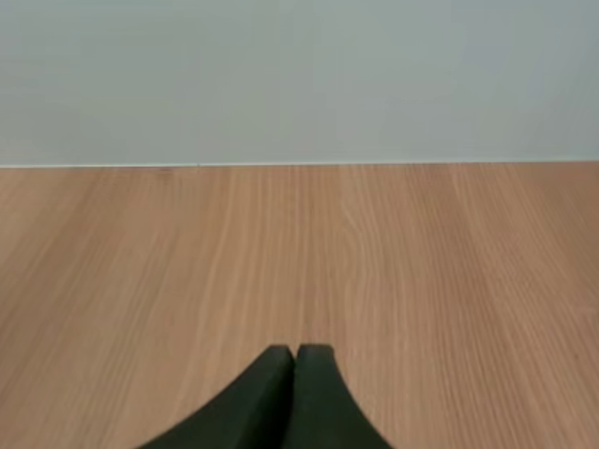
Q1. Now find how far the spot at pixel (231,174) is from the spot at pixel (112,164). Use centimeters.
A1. Estimated: 9.3 cm.

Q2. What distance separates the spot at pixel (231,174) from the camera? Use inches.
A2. Estimated at 16.8 in.

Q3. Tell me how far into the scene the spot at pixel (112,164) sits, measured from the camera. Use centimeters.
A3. Roughly 44.2 cm from the viewpoint.

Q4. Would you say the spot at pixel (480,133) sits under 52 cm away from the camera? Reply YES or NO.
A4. YES.

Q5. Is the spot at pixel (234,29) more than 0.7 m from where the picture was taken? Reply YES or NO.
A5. NO.

